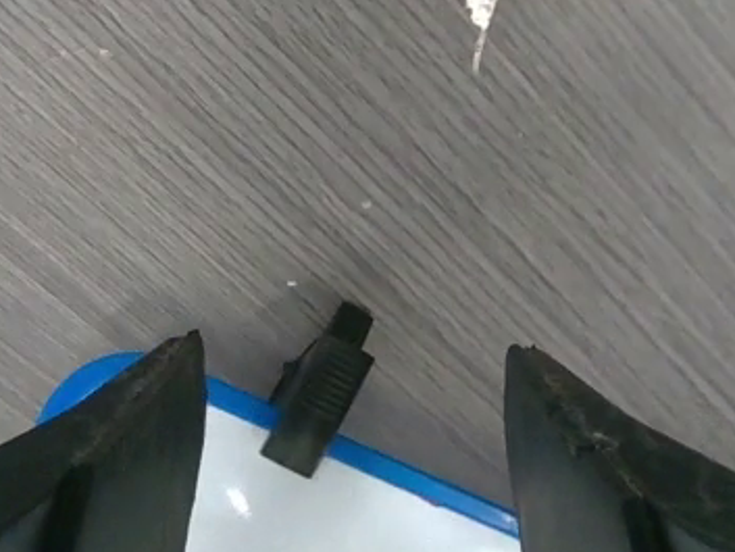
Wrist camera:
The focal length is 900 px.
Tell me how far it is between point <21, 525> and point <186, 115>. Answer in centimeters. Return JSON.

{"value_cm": 13.4}

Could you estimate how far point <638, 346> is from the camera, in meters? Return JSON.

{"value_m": 0.214}

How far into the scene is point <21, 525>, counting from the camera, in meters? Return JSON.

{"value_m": 0.072}

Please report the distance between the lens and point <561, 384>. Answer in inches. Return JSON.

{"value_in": 4.6}

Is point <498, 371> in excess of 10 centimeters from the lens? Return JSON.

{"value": true}

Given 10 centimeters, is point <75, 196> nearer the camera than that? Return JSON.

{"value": false}

